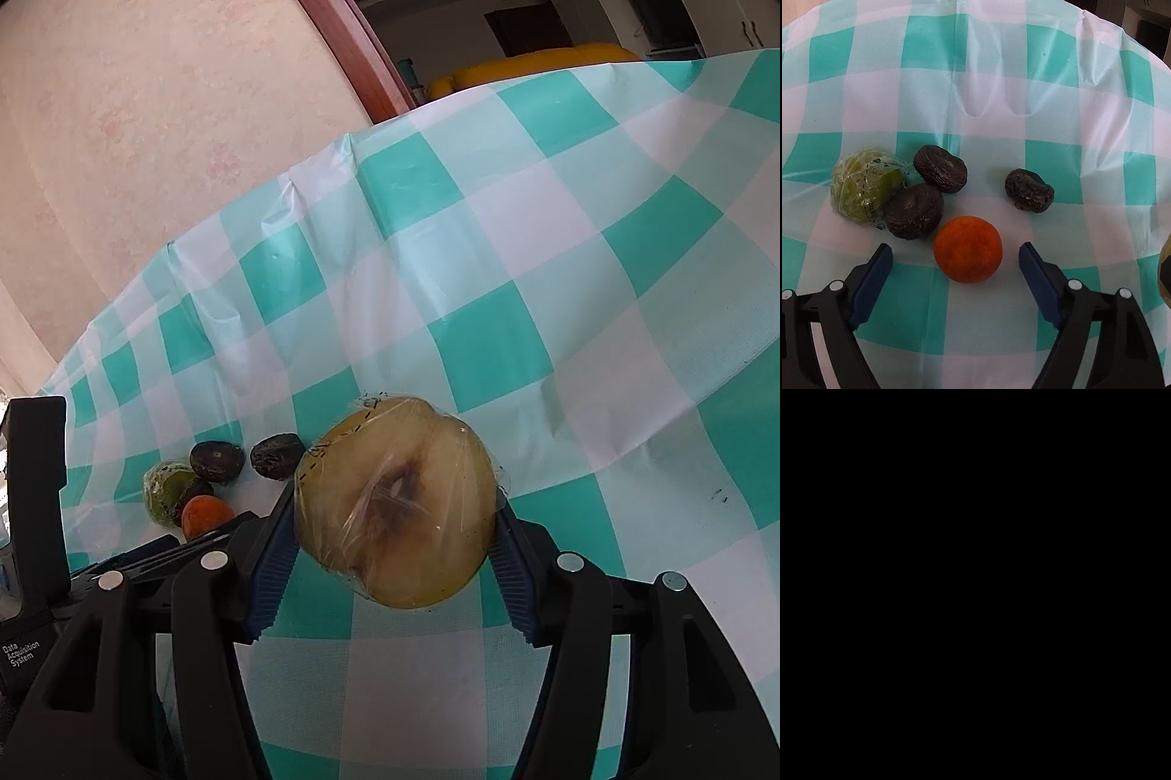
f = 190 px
The straight-line distance between the wrapped green fruit near <863, 187> and the desk near <989, 92> is 12.6 cm.
The distance from the camera to the desk near <989, 92> comes out to 15.1 cm.
From the viewpoint of this photo, the orange fruit near <968, 249> is 9.8 cm away.
From the viewpoint of this photo, the wrapped green fruit near <863, 187> is 10.9 cm away.
Seen from the camera, the spot at <1043, 69> lies at a depth of 14.3 cm.
Seen from the camera, the spot at <921, 231> lies at a depth of 11.3 cm.
The depth at the spot at <833, 116> is 13.9 cm.
